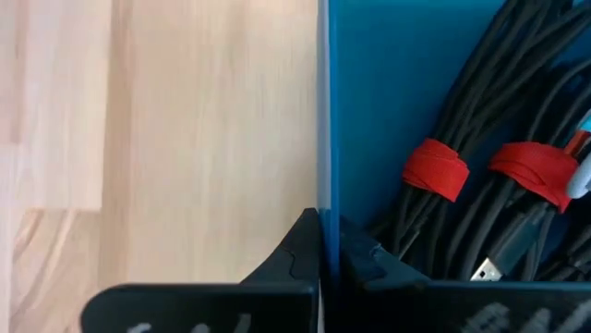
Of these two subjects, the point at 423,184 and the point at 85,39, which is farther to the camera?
the point at 85,39

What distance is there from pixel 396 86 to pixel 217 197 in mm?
102

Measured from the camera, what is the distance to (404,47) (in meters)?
0.139

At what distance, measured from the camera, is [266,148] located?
152 millimetres

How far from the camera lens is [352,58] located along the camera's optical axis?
14.0 cm

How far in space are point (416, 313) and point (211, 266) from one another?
129mm

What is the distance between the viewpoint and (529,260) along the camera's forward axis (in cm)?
11.3

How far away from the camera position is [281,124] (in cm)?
15.3

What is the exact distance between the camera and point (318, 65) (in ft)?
0.457

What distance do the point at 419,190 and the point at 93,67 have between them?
175 mm

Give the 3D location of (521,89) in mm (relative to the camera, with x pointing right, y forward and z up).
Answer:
(92, 121, 32)

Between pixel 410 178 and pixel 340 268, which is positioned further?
pixel 410 178

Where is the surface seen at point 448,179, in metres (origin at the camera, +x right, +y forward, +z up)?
(0.059, 0.114, -0.004)

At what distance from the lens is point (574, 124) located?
11.3 centimetres

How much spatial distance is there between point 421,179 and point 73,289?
0.180 meters

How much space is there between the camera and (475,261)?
0.109 metres

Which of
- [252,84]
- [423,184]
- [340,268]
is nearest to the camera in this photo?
[340,268]

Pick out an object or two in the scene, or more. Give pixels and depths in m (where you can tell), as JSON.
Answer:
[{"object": "USB-C cables", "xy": [436, 169]}, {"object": "silver plug", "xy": [485, 268], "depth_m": 0.110}]
